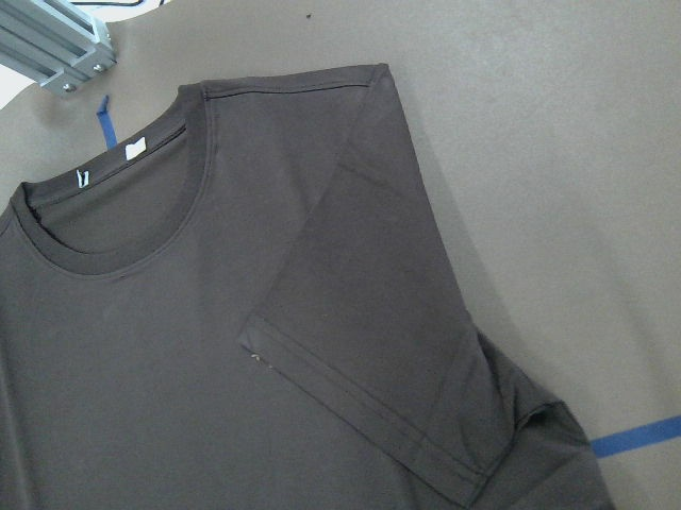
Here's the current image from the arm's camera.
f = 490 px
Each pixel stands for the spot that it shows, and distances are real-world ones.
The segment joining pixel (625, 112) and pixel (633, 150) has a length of 2.3 centimeters.
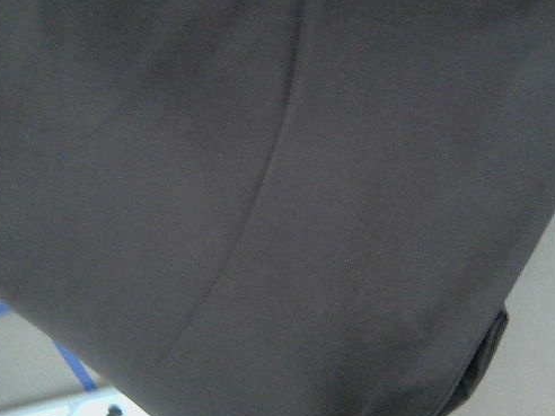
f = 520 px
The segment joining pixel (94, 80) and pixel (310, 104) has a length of 10.7 centimeters.
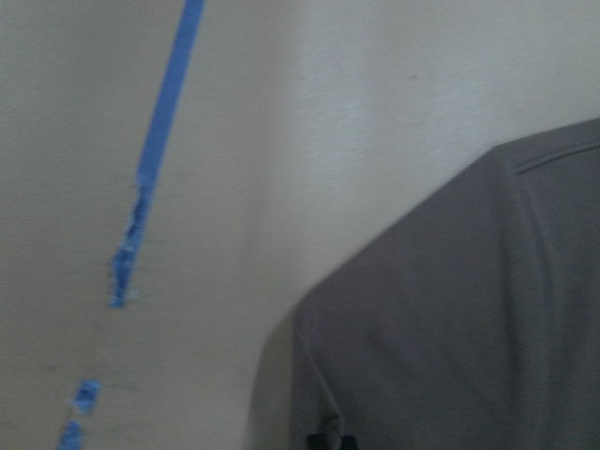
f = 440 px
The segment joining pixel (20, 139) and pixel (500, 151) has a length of 23.7 centimeters.
